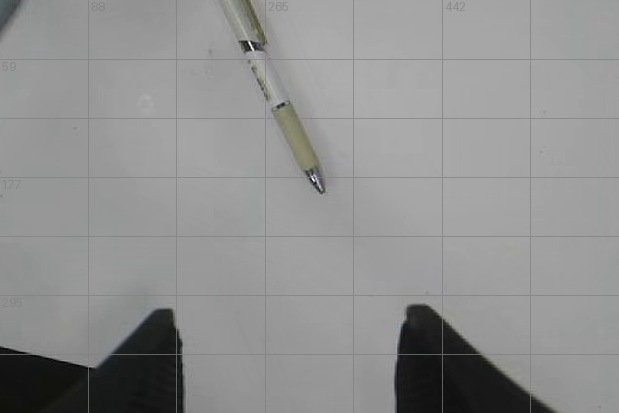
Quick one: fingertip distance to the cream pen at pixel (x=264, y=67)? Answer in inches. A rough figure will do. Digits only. 9
